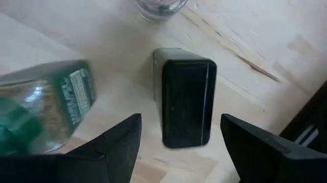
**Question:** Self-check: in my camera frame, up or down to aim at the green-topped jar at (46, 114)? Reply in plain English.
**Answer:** Up.

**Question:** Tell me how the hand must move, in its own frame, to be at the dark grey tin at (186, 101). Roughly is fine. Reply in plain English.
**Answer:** Travel 1 mm right, 17 mm up and 8 mm back.

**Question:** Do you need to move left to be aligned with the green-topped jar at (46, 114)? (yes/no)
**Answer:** yes

